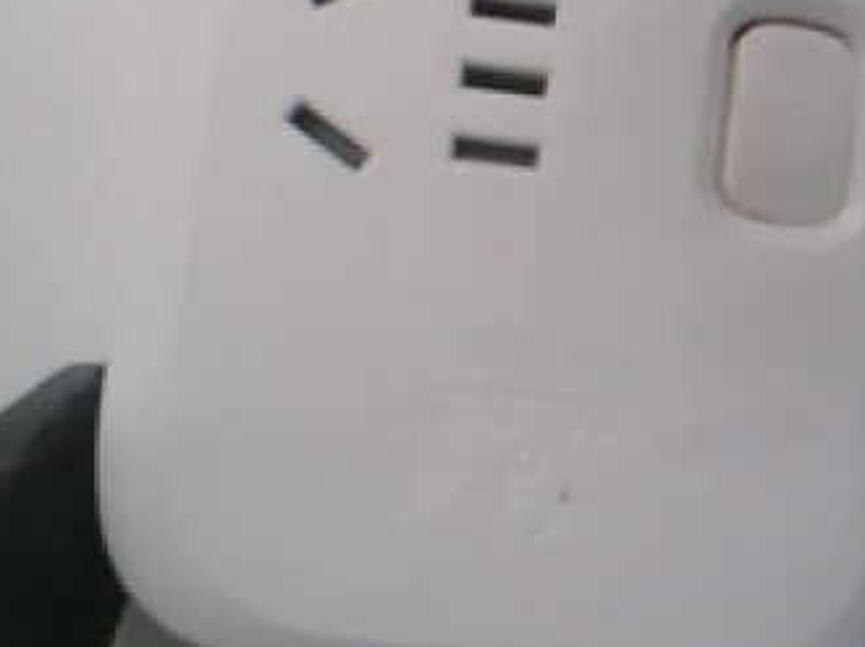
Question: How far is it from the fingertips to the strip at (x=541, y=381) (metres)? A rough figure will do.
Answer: Approx. 0.02 metres

